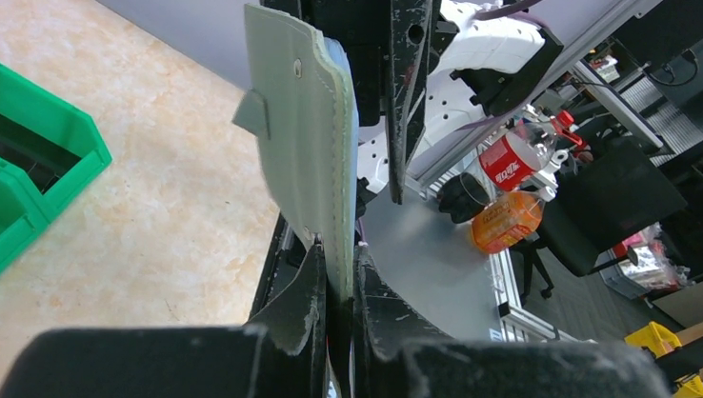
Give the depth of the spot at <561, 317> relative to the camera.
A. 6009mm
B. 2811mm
B

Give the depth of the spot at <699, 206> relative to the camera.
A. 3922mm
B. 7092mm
A

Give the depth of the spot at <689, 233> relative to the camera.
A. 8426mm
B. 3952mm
B

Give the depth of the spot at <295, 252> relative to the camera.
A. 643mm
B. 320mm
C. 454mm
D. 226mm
A

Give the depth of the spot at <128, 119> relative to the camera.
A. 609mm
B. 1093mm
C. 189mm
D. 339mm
A

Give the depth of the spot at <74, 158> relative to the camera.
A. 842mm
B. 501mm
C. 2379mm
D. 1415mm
B

